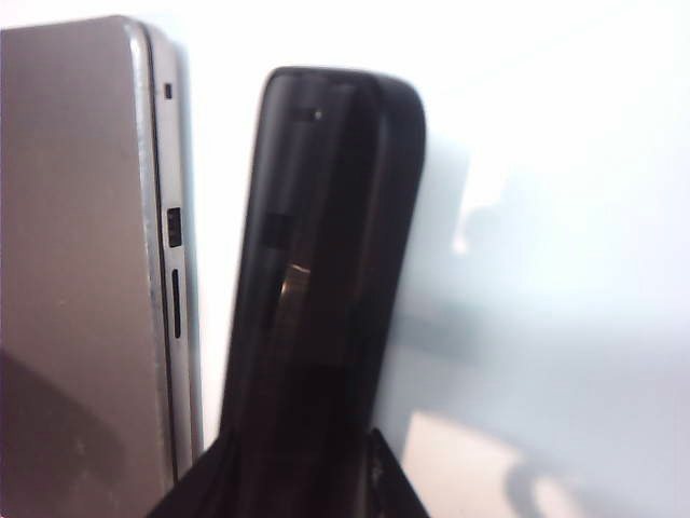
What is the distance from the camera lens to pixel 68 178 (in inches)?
7.16

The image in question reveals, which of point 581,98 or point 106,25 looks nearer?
point 581,98

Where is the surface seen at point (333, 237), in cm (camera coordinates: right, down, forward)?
(-0.4, -0.5, 12.1)

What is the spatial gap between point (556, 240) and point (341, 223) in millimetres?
55

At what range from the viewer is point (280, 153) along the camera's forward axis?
0.129 m

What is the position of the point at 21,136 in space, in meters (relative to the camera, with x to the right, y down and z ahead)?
(-0.128, -0.047, 0.191)

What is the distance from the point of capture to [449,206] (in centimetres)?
13.6

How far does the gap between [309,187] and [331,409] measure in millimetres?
57

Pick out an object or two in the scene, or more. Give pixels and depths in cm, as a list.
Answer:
- phone (323, 259): 12.2 cm

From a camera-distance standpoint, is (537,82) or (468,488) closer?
(537,82)

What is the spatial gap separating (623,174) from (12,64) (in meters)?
0.210

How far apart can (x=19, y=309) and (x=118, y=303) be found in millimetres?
68

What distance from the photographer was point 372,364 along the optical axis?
13.5cm

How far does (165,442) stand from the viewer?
0.187 m

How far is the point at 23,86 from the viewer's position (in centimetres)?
18.4

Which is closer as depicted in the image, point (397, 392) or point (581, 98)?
point (581, 98)

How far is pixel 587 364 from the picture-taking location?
12.8 centimetres

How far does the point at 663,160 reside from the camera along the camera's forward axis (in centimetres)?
11.0
